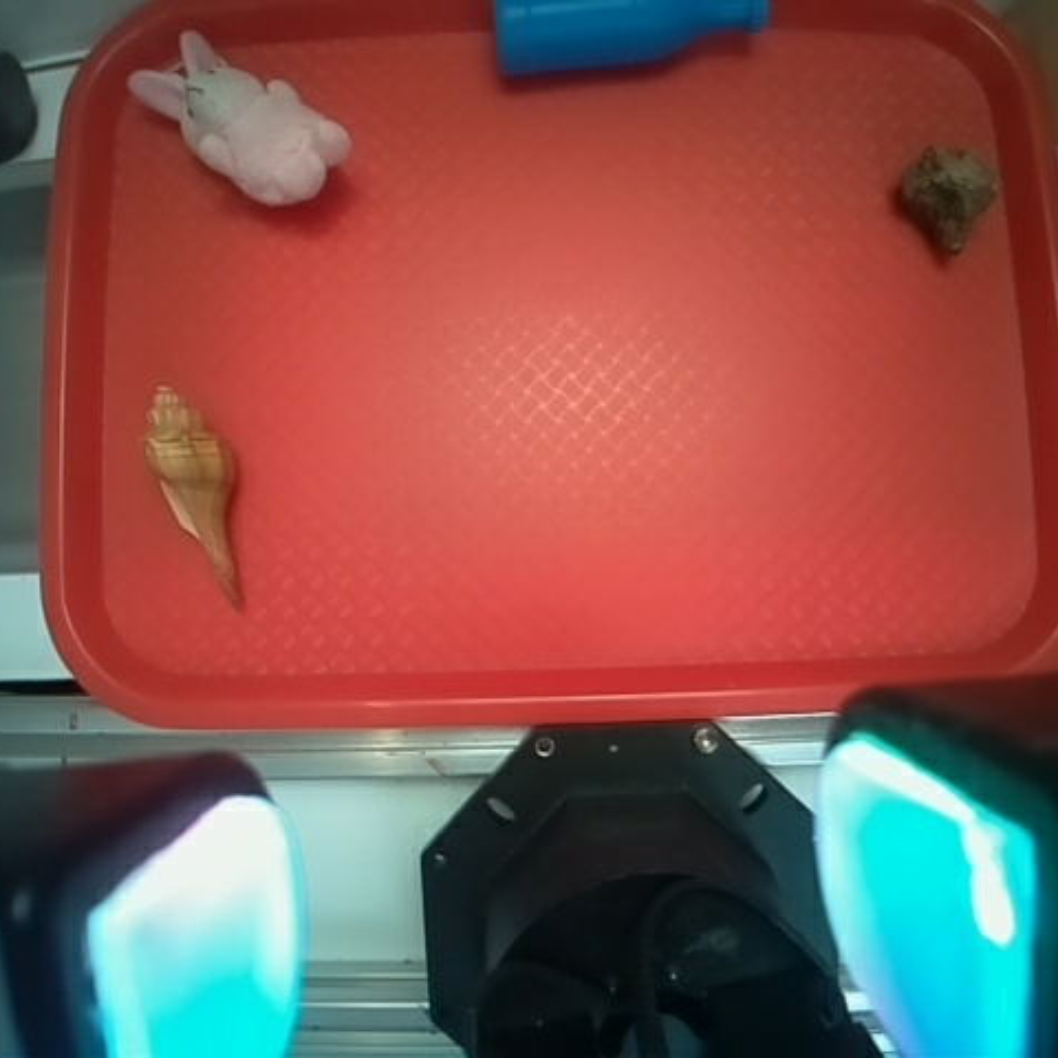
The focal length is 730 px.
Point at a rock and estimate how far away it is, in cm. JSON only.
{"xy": [953, 195], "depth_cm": 28.0}
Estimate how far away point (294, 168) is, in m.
0.271
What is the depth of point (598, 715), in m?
0.273
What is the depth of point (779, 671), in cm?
28.1
